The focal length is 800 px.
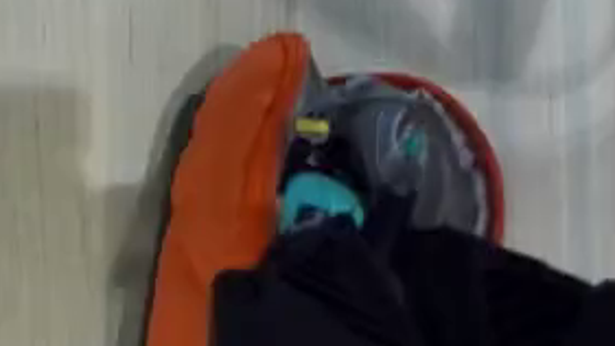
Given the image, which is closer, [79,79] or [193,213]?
[193,213]

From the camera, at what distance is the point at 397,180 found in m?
0.315

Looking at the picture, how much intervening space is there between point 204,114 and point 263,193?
0.053 metres

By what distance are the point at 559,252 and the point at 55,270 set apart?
244 mm

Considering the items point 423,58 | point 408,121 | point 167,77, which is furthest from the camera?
point 423,58

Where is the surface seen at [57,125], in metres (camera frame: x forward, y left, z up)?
(0.311, 0.100, 0.019)

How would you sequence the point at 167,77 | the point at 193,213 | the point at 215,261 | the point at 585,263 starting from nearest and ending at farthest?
1. the point at 215,261
2. the point at 193,213
3. the point at 167,77
4. the point at 585,263

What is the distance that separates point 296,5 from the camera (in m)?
0.359

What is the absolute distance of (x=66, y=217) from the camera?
1.017 feet

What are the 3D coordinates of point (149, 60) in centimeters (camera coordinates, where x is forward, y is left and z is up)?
(32.9, 6.6, 4.7)

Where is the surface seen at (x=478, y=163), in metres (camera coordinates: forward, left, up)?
(0.289, -0.059, 0.003)

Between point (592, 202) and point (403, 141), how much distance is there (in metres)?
0.154

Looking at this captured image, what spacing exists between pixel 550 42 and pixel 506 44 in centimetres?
2.6

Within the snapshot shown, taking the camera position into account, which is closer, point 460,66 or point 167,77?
point 167,77

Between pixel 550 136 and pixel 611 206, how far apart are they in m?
0.050

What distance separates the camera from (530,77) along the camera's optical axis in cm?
41.0

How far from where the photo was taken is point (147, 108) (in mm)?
327

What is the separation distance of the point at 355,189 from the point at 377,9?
94mm

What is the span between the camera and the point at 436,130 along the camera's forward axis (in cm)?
30.0

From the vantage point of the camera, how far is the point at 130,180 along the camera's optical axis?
322 millimetres

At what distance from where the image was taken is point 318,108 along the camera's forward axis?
33.4cm

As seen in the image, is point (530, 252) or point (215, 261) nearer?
point (215, 261)

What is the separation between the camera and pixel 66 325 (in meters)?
0.307
